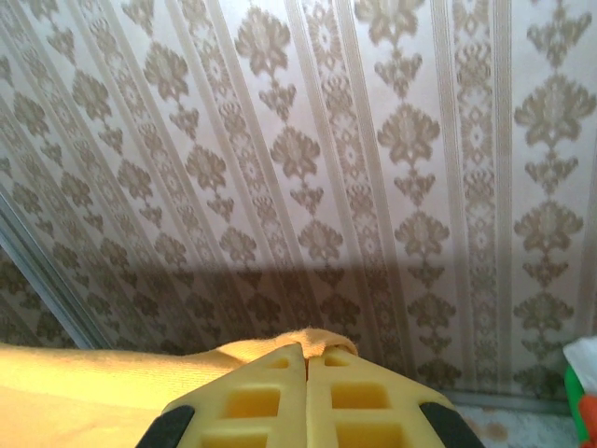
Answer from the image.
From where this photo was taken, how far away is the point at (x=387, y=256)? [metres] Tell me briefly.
0.508 metres, roughly.
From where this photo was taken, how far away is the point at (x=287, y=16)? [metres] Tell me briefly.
0.386 metres, roughly.
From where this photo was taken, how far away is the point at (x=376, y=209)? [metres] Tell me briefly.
0.476 metres, roughly.
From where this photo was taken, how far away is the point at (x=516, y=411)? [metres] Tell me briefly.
0.535 metres, roughly.
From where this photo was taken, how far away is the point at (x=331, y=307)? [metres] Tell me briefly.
0.594 metres, roughly.
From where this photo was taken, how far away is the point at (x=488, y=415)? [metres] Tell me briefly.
0.539 metres, roughly.
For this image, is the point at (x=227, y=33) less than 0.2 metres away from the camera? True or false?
False
